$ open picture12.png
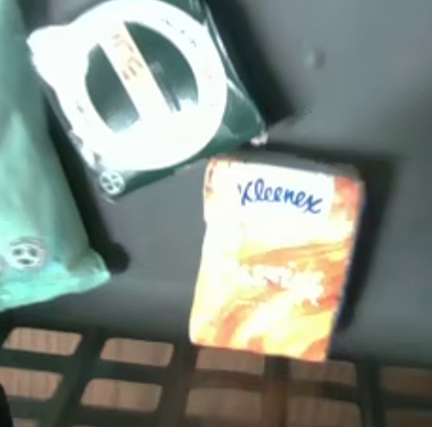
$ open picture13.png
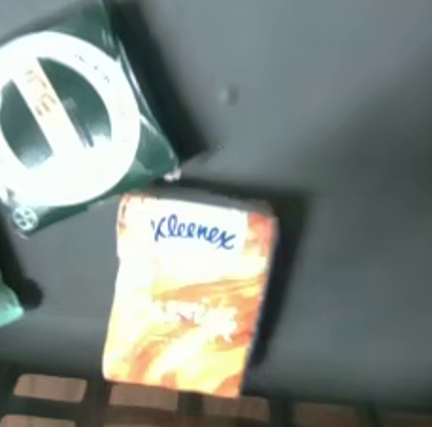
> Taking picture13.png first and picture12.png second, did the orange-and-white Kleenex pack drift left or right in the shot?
right
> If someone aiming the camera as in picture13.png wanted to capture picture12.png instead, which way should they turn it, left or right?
left
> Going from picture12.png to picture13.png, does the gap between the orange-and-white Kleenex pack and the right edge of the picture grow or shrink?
grow
